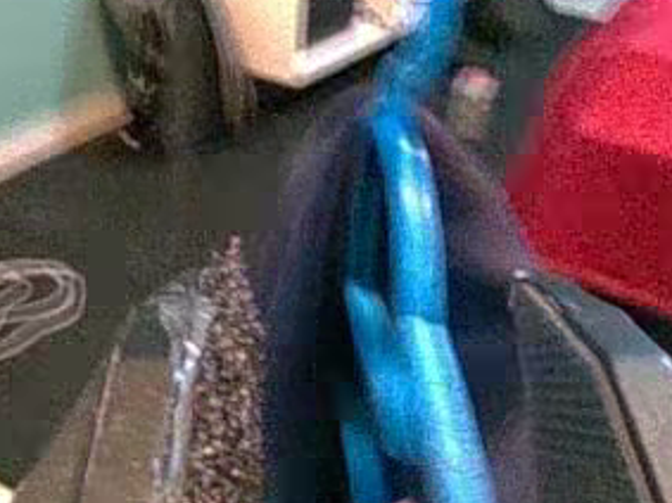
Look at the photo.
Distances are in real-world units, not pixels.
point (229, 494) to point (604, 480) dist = 1.3 inches.
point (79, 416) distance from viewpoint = 3.2 inches.
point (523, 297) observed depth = 4.3 inches.
